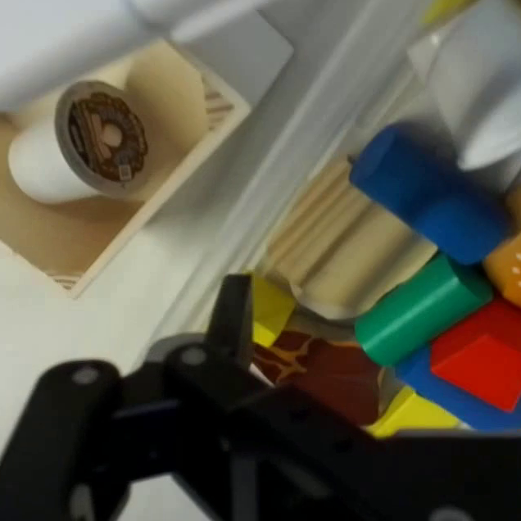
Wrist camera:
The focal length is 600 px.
Prompt: How wide does the green cylindrical block measure, in inches? Leave out the unit.
Response: 1.1

Prompt: I'd like the real length of the green cylindrical block, please. In inches, please. Leave out the unit.
Response: 2.5

